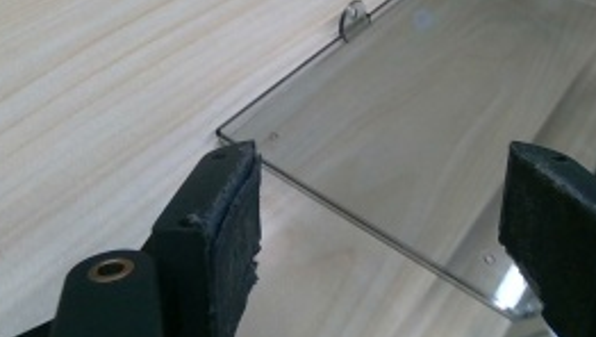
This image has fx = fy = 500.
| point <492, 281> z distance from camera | 18cm |
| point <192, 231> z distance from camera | 7cm |
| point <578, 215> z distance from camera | 7cm |
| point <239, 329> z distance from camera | 16cm |
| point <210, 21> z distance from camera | 22cm |
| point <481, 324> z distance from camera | 17cm |
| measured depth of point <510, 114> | 22cm |
